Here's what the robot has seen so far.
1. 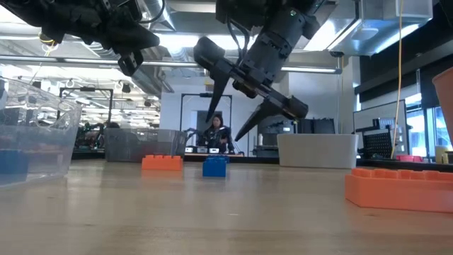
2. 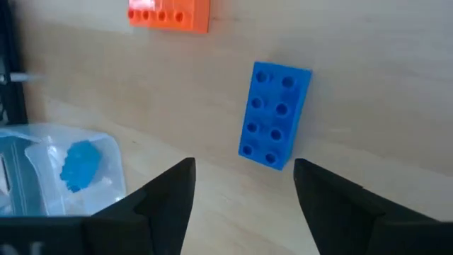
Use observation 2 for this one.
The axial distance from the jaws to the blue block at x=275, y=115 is 38 mm.
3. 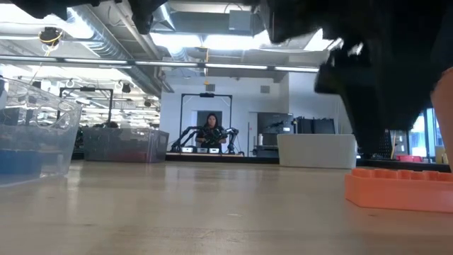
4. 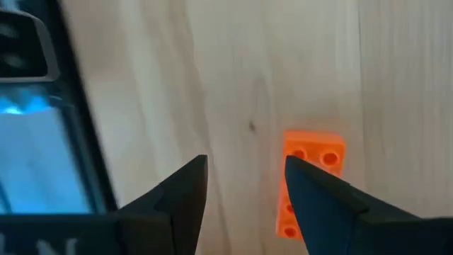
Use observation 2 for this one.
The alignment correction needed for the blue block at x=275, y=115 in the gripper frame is 20 mm right and 12 mm up.
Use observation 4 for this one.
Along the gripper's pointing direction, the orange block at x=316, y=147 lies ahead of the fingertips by 18 mm.
